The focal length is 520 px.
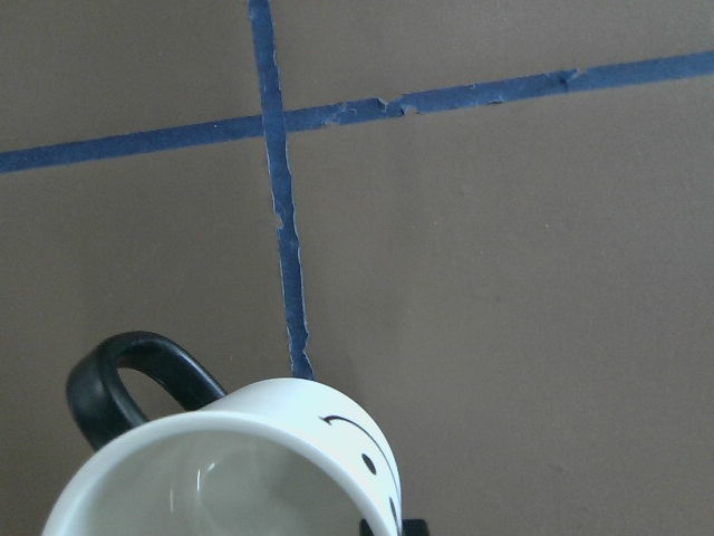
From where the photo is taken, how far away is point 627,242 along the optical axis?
0.725 ft

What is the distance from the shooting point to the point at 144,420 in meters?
0.129

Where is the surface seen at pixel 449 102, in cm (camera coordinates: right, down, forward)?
(4.0, -7.4, 22.7)

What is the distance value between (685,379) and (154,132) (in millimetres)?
257

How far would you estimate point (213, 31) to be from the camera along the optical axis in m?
0.235

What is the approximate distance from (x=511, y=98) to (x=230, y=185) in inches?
5.10

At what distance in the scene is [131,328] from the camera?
0.782 feet

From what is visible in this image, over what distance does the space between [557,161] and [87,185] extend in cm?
21.2

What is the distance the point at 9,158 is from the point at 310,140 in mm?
144

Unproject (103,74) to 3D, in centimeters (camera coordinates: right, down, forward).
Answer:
(-11.8, -9.1, 24.0)

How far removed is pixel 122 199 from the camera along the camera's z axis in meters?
0.239

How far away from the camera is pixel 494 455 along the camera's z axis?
8.87 inches

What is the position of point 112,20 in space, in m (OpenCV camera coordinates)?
(-0.114, -0.116, 0.239)

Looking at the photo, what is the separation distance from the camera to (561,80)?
22.3 cm

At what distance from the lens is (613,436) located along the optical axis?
221 mm

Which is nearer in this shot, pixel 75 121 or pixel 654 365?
pixel 654 365

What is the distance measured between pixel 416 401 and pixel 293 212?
10.0 cm

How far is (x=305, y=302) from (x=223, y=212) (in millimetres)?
55

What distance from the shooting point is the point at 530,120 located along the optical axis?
8.82 inches
